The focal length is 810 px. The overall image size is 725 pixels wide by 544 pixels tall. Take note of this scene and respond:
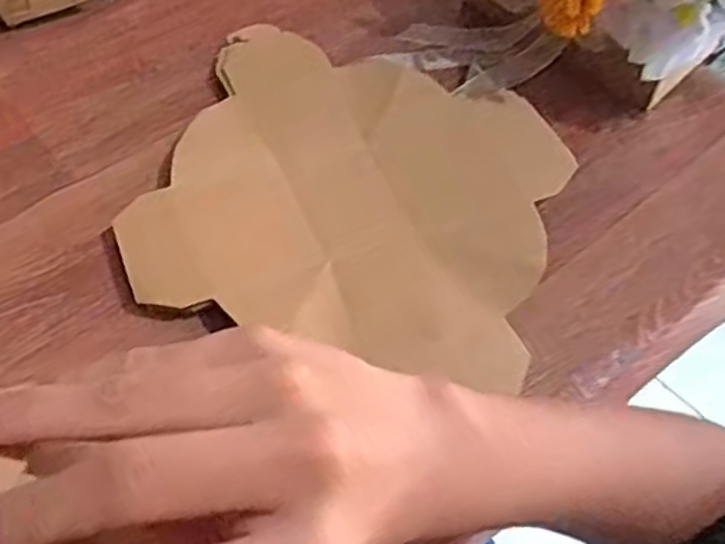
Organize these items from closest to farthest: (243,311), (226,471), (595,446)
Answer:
(226,471) < (595,446) < (243,311)

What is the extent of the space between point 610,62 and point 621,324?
0.644 ft

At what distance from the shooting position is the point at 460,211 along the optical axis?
0.557 m

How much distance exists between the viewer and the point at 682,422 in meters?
0.401

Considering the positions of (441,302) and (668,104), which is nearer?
(441,302)

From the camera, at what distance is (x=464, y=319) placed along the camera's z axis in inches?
20.35

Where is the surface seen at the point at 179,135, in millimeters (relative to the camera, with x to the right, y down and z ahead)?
(-133, -98, 564)

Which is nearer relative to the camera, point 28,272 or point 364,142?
point 28,272

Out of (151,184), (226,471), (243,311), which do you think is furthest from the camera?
(151,184)

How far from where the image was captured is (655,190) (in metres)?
0.576

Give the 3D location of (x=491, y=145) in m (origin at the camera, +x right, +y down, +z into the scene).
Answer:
(0.087, -0.090, 0.576)

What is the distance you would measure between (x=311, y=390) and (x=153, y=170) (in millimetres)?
368

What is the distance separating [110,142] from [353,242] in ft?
0.634

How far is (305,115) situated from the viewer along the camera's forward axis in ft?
1.914

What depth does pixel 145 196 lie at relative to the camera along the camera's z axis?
526mm

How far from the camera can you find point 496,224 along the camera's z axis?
0.549 metres

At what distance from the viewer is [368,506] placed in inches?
8.42

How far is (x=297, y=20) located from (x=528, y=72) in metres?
0.213

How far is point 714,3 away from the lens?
21.19 inches

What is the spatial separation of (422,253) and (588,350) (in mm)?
116

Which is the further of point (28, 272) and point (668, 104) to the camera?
point (668, 104)

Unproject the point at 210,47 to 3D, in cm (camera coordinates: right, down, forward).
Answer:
(-12.5, -18.3, 63.4)

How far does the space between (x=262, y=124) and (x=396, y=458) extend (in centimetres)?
38.0
